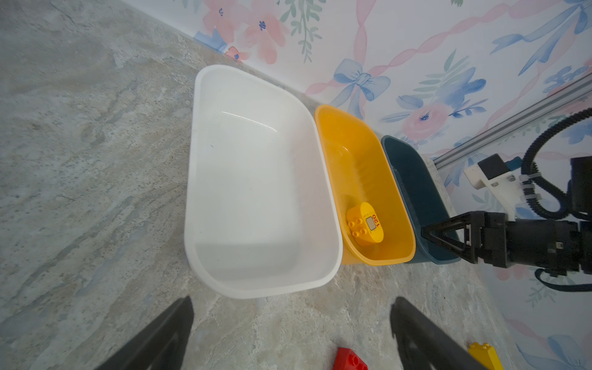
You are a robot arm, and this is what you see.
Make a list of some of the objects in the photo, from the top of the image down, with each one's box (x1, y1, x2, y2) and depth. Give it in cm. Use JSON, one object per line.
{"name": "white plastic bin", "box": [184, 65, 343, 298], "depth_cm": 26.3}
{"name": "yellow plastic bin", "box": [315, 105, 416, 266], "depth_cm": 42.2}
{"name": "dark blue plastic bin", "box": [381, 135, 460, 265], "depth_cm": 46.8}
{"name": "yellow toy block", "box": [346, 202, 384, 246], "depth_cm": 32.3}

